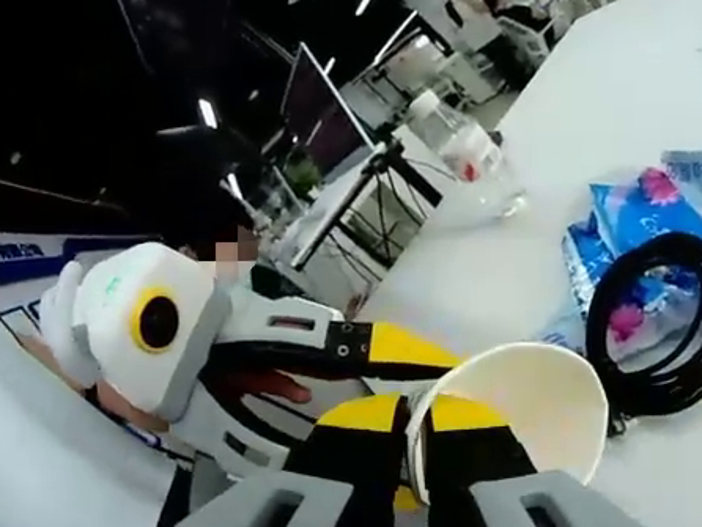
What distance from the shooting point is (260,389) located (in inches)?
7.63

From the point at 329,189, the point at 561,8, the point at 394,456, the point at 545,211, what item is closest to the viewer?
the point at 394,456

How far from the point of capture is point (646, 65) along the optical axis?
272 mm

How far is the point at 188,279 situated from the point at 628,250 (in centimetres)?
24.7

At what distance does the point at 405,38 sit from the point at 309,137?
4584mm

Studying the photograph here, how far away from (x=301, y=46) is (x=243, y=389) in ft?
1.84

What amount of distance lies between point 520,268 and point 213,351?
277mm

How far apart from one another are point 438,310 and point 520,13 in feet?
8.86

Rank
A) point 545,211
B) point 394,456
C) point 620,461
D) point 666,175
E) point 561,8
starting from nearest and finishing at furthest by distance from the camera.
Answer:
point 394,456, point 620,461, point 666,175, point 545,211, point 561,8

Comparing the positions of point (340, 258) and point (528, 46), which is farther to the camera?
point (528, 46)

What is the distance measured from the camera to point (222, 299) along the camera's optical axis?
0.541 feet

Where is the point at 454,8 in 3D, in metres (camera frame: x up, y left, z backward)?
(2.469, -0.904, -2.406)

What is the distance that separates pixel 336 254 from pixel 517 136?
1.38 m

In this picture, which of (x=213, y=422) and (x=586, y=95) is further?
(x=586, y=95)

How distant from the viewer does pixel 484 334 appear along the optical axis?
282mm

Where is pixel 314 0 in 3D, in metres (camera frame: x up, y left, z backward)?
(3.452, 0.656, -3.406)

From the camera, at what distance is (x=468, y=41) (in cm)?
256.9

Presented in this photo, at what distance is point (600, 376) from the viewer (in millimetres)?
136

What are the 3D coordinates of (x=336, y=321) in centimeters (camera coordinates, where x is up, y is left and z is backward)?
(-2.9, 0.8, -16.3)

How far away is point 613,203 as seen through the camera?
0.626 feet

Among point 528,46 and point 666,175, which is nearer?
point 666,175

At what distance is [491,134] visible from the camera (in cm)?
53.4

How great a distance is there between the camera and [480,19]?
232.2 cm
